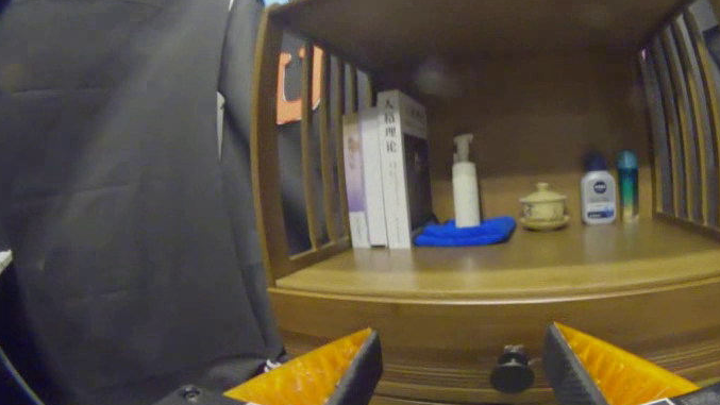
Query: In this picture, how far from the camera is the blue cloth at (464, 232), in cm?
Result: 48.3 centimetres
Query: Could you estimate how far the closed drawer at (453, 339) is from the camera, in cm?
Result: 28.6 centimetres
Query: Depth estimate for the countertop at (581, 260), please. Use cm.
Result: 30.9 centimetres
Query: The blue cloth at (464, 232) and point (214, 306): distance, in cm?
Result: 101.6 centimetres
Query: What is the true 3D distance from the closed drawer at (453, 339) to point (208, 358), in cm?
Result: 116.2 centimetres
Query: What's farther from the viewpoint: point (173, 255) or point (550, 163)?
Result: point (173, 255)
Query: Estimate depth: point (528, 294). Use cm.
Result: 26.0 centimetres
